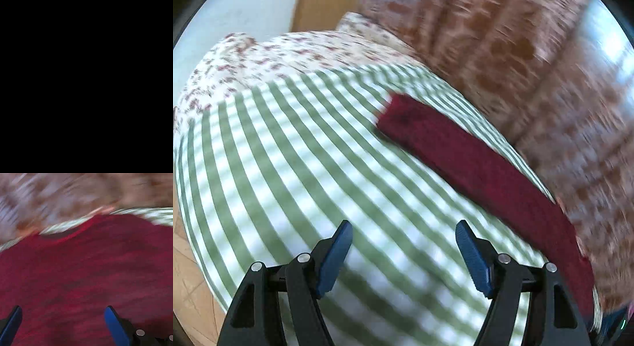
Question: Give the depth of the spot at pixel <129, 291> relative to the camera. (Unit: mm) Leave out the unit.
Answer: 144

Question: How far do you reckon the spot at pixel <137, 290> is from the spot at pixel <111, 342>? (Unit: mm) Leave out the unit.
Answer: 68

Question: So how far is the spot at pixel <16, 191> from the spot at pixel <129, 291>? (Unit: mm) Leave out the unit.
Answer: 396

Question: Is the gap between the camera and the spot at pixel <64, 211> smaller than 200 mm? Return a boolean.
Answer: false

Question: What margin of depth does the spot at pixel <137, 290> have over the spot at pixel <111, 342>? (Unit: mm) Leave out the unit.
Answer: 32

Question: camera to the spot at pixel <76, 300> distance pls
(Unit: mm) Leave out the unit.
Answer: 155

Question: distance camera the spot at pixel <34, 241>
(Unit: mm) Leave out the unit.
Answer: 304

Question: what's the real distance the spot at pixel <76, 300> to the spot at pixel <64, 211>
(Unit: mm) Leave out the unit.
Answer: 323

